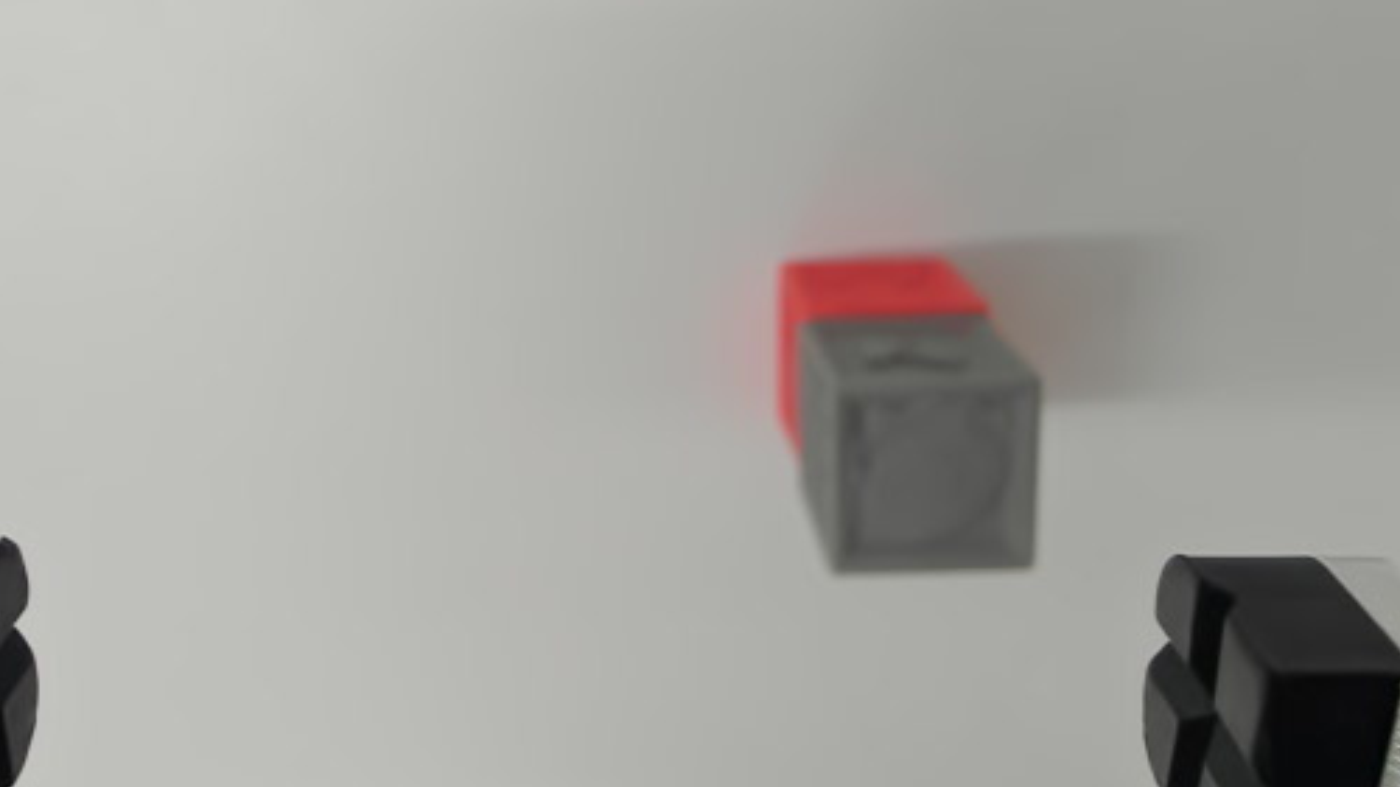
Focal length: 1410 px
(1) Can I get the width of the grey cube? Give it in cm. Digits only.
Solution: 6.4
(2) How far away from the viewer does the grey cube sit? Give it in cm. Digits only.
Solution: 36.9
